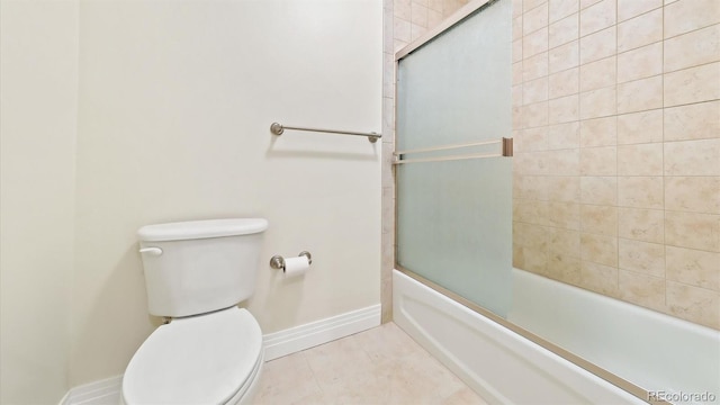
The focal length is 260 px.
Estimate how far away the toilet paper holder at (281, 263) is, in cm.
124.1
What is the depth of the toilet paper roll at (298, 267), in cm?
121.7
